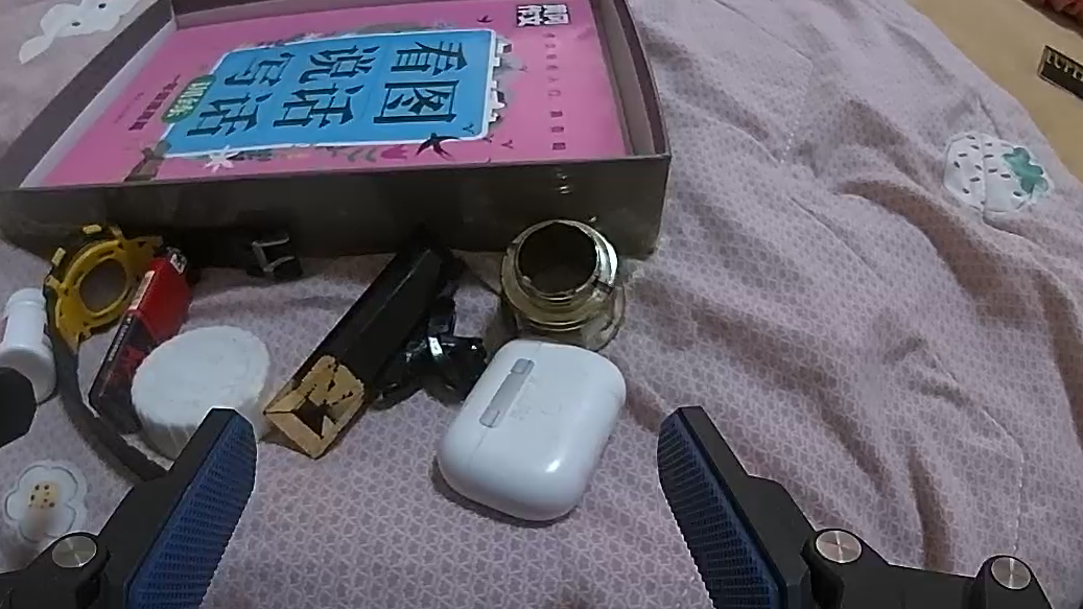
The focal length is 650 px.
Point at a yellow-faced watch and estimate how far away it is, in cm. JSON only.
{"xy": [98, 278], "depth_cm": 23.1}
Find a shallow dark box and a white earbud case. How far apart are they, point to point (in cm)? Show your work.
Shallow dark box: pixel (370, 215), depth ≈ 22.8 cm
White earbud case: pixel (532, 440), depth ≈ 17.0 cm
Gap across the image ≈ 8.2 cm
Depth gap = 22.8 - 17.0 = 5.8 cm
Total distance = √(gap across the image² + depth gap²) = √(8.2² + 5.8²) = 10.0 cm
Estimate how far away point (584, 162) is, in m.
0.207
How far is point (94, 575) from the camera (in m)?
0.065
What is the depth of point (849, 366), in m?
0.176
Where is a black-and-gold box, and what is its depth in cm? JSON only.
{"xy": [359, 356], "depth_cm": 19.6}
